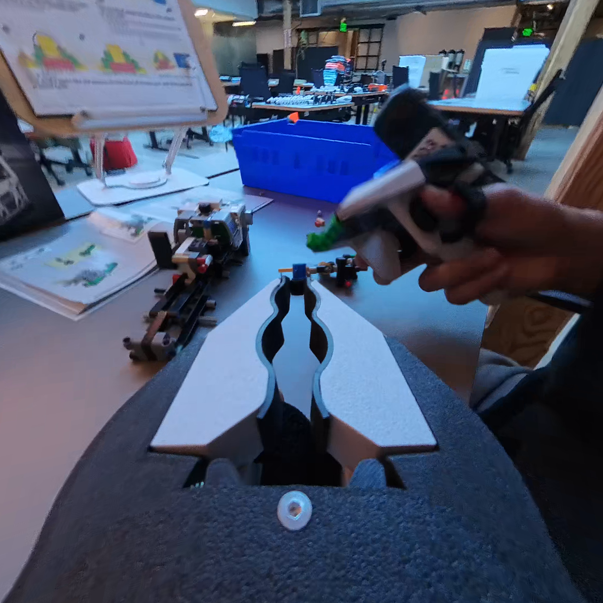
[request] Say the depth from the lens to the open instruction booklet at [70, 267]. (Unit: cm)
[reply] 33.9 centimetres.
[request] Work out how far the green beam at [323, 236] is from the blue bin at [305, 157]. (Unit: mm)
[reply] 390 millimetres.
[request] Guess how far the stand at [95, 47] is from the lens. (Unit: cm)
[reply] 44.2 centimetres.
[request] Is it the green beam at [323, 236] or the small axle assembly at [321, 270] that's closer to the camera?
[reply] The green beam.
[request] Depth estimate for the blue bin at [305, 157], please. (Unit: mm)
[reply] 511 millimetres.
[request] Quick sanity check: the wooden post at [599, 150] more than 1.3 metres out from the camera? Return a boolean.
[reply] False
